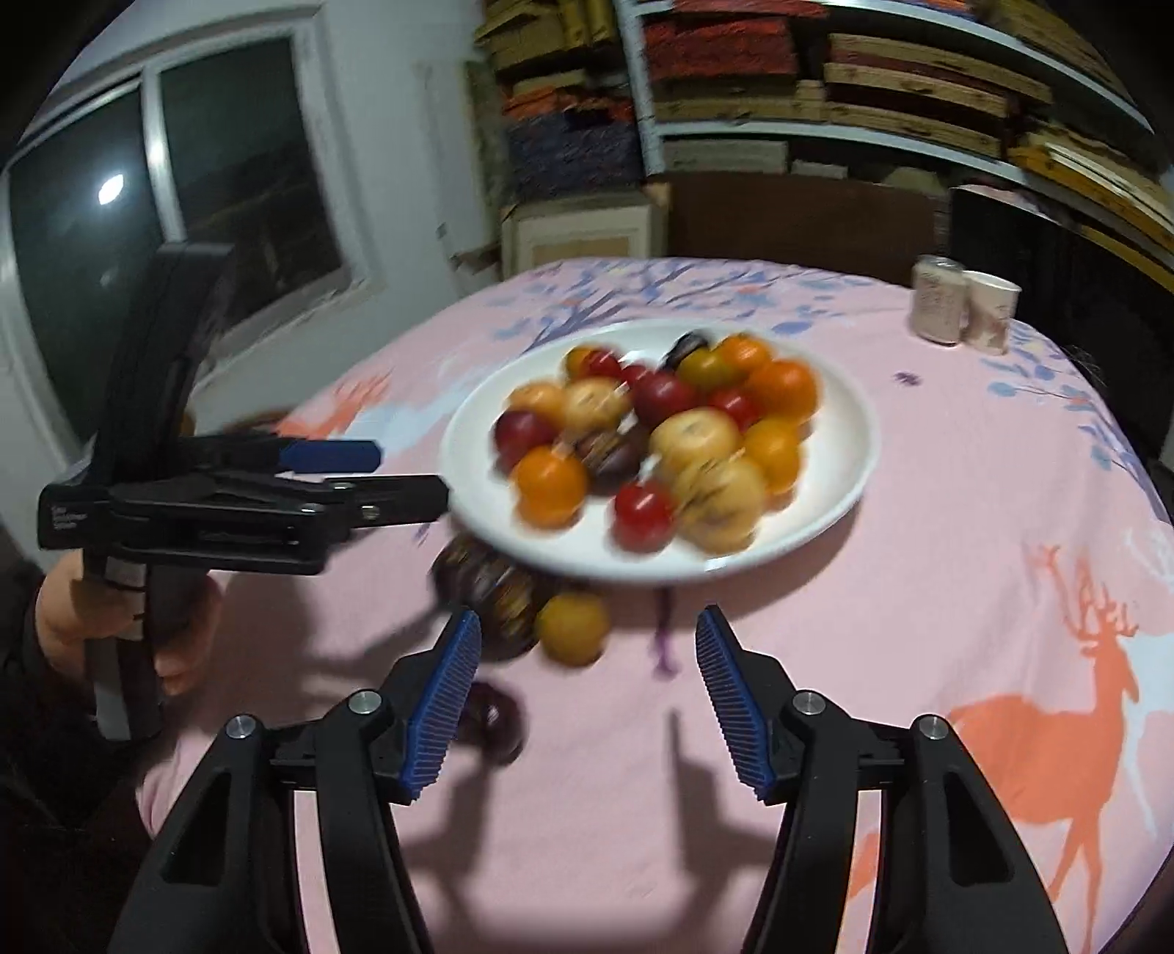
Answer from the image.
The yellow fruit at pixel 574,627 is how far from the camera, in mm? 172
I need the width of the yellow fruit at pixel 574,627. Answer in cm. 3
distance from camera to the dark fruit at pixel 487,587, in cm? 18
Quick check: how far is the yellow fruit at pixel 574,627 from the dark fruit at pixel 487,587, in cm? 4
